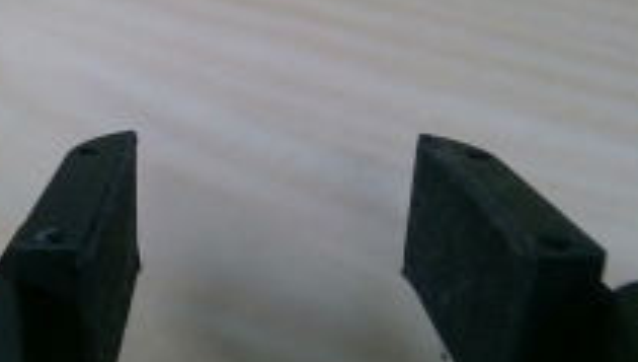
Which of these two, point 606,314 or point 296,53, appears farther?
point 296,53

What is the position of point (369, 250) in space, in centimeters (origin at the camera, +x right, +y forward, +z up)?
(0.9, 12.8, -1.3)

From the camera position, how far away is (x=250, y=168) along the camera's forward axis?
133 millimetres

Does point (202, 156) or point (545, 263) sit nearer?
point (545, 263)

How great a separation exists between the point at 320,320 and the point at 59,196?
6.2 cm

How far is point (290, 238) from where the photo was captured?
0.418ft

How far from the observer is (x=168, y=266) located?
12.3cm

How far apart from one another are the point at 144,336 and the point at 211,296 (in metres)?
0.01

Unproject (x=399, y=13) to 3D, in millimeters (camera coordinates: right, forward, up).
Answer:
(18, 152, 38)

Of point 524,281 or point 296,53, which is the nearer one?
point 524,281

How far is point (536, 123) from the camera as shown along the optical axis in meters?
0.14

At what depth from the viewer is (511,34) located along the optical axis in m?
0.15

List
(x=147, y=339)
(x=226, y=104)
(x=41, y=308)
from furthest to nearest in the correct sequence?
(x=226, y=104)
(x=147, y=339)
(x=41, y=308)

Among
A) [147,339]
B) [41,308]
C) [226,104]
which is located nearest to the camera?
[41,308]

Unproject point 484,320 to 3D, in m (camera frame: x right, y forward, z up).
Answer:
(0.018, 0.079, -0.015)

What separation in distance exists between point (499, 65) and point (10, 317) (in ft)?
0.39

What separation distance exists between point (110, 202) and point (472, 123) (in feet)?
0.29

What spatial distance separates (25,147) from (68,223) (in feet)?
0.25

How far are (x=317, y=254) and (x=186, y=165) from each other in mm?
31

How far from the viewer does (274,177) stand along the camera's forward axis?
0.13m

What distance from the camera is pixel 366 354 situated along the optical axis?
12.0cm

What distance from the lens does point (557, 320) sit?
0.234 ft

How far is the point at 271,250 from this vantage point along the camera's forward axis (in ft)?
0.41
